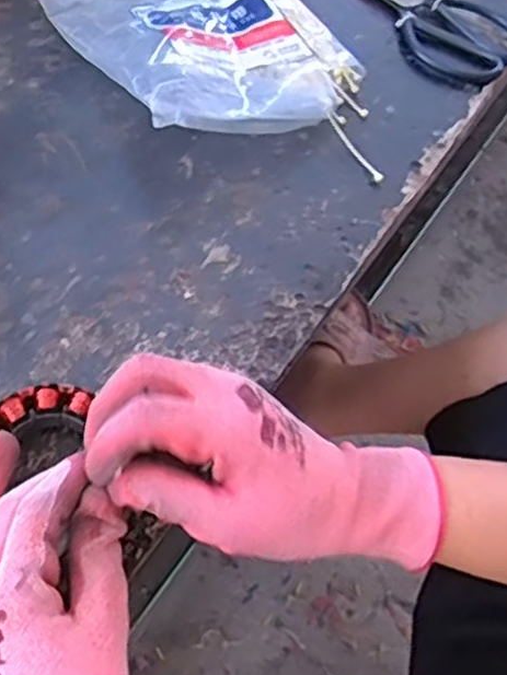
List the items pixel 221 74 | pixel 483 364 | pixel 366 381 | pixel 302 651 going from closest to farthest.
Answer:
1. pixel 221 74
2. pixel 483 364
3. pixel 366 381
4. pixel 302 651

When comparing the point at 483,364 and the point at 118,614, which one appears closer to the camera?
the point at 118,614

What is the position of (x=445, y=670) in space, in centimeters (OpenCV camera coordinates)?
(11.8, 21.1, 54.4)

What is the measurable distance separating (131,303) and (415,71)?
0.319 metres

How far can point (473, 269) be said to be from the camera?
1195 mm

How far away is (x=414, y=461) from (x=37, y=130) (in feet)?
1.124

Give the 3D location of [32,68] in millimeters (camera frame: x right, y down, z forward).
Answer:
(-178, -218, 540)

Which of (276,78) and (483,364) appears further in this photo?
(483,364)

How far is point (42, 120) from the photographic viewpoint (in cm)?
51.2

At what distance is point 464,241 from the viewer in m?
1.221

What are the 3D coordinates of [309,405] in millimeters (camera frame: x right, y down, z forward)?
(50, 62, 772)

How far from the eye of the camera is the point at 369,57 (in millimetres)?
586

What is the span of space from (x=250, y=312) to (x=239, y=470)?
15.7cm

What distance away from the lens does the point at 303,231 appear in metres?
0.497

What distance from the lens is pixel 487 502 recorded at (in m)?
0.358

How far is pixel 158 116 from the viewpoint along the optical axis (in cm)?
45.6

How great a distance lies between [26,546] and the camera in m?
0.305

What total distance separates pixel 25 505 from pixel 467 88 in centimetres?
46.8

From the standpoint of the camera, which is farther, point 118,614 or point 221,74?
point 221,74

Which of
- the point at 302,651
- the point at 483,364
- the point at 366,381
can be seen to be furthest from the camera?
the point at 302,651

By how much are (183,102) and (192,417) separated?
0.781ft

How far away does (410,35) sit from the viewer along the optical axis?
608mm

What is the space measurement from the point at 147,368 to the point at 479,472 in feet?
0.537
